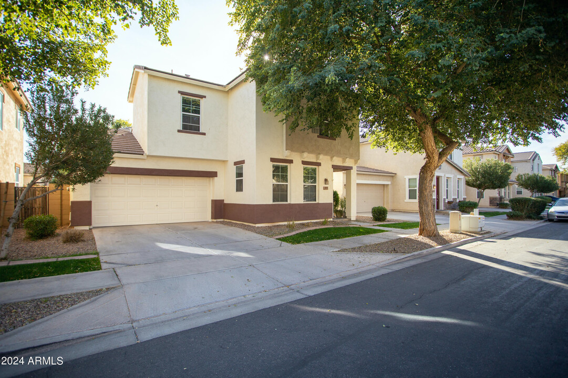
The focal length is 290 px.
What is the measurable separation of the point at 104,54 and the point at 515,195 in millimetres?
49128

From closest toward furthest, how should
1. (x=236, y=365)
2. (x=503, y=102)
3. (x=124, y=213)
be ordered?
(x=236, y=365) → (x=503, y=102) → (x=124, y=213)

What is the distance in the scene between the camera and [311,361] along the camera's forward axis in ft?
10.8

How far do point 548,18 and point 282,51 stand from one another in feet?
22.6

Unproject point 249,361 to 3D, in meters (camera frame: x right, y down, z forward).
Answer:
(-0.39, 1.98, 3.29)

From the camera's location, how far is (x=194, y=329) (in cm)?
409

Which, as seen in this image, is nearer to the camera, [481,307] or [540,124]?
[481,307]

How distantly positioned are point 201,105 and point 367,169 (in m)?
15.2

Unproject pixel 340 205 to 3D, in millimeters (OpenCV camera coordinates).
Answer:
(3563, 1006, 18109)

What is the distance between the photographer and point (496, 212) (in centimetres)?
2419

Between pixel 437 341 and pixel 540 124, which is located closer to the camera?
pixel 437 341

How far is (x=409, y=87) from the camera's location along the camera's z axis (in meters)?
9.16

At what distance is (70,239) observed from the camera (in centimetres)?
944

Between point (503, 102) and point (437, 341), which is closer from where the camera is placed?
point (437, 341)

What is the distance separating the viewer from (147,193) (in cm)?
1395

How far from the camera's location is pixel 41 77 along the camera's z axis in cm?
775

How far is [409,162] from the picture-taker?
81.6ft

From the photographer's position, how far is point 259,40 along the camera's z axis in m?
10.1

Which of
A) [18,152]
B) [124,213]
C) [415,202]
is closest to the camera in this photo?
[124,213]

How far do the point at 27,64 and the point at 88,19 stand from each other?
2.05 metres

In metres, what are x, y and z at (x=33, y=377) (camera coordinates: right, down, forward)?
(-2.63, 1.98, 3.03)

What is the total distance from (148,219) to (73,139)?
7347 mm

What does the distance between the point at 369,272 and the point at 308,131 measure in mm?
9236
